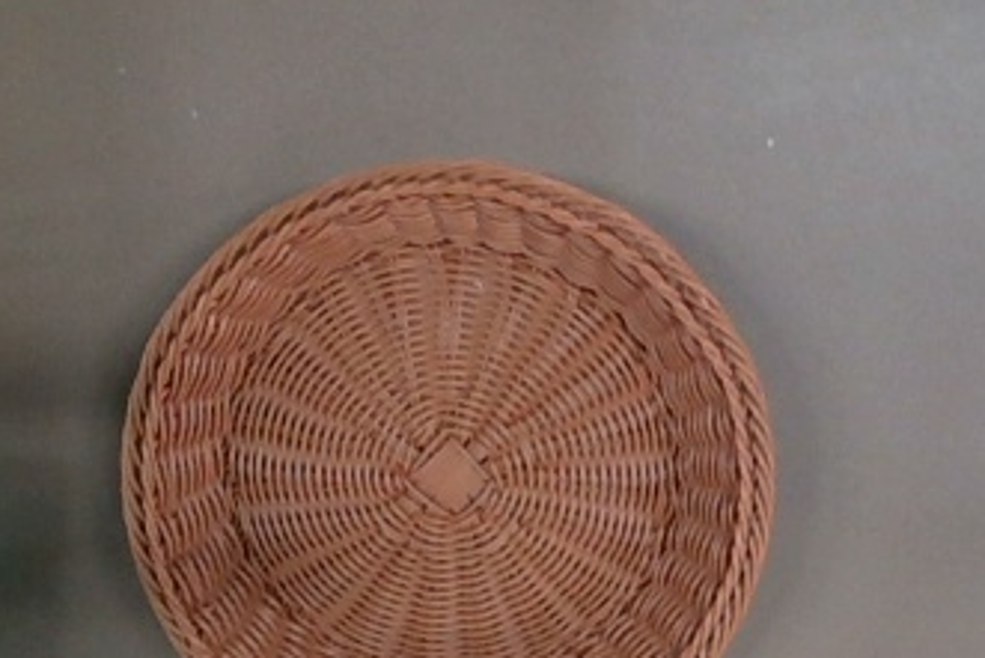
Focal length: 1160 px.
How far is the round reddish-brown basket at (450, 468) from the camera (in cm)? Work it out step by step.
True size ≈ 29.0 cm
Opposite edges: (123, 474), (772, 474)
Apparent size = 772 - 123 = 649 px
Depth = focal length × true size / apparent size = 1160 × 29.0 / 649 = 51.8 cm
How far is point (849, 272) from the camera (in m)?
0.54
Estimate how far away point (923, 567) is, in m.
0.58
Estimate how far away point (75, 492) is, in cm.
58.1
